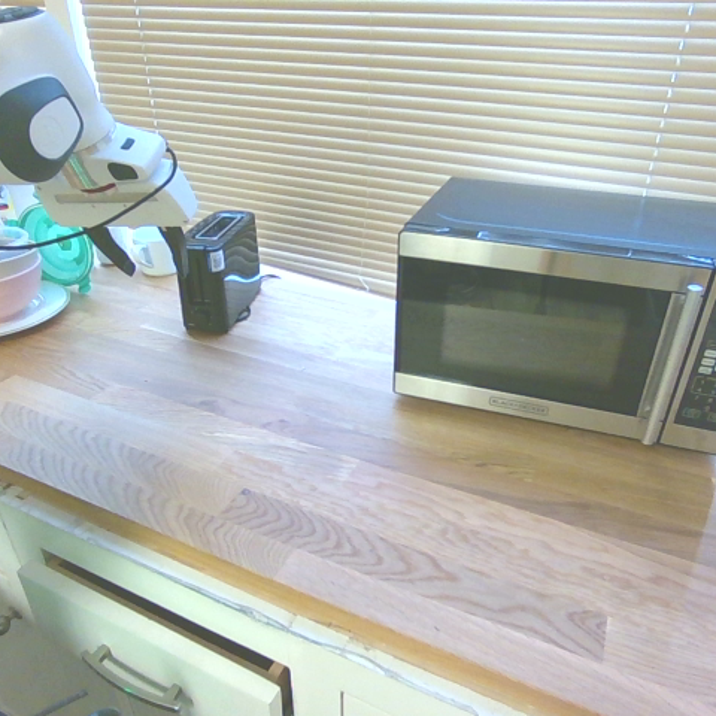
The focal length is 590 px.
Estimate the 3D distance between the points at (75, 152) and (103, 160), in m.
0.029
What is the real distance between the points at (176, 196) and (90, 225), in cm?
15.7
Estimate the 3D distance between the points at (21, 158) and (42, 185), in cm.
19.0
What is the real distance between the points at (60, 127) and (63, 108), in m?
0.019
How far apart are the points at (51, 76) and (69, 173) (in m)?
0.118
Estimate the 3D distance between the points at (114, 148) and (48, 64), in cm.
10.2
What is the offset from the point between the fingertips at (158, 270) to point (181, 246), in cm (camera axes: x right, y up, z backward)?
4.7, 2.5, 4.8
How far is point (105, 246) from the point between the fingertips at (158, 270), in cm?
7.4
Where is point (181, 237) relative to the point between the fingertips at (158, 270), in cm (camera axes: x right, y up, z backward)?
4.8, 3.5, 5.2
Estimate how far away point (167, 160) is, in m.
0.693
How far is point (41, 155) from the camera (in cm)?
55.6
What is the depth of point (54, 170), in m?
0.581
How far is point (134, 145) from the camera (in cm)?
66.4
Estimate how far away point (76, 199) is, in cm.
72.9
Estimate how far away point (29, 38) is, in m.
0.555
